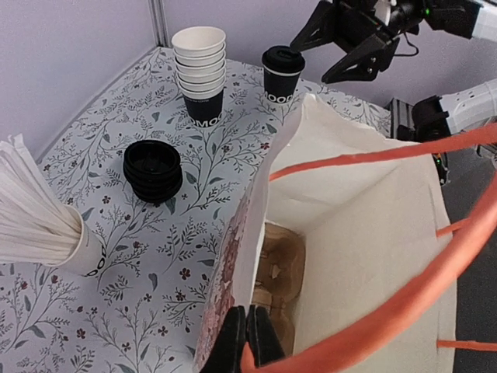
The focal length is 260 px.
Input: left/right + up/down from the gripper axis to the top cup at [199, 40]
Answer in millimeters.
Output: 80 mm to the left / 131 mm up
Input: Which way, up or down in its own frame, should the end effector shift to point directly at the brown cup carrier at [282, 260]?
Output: Down
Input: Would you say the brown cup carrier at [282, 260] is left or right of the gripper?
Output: Right
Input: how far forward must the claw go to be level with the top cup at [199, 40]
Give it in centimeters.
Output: 39.2 cm
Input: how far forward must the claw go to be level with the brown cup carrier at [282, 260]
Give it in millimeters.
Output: 178 mm
